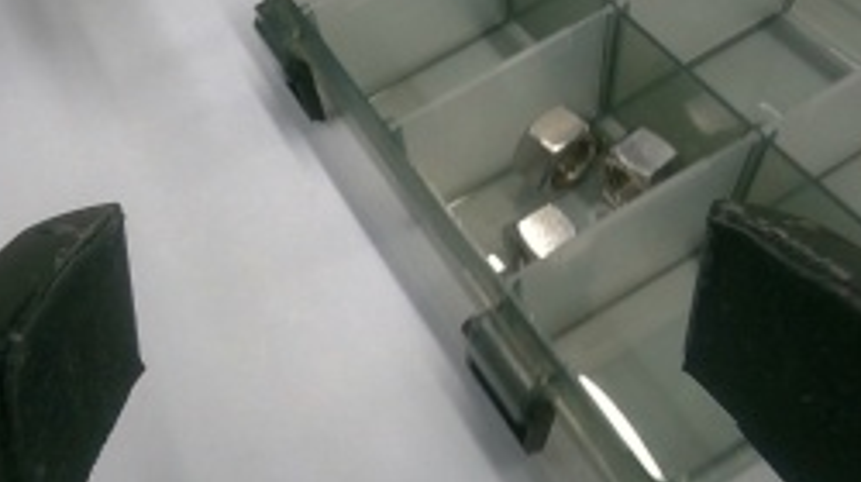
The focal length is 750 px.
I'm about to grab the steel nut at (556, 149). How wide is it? 2.2 cm.
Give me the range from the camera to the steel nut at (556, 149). 18.8 cm.
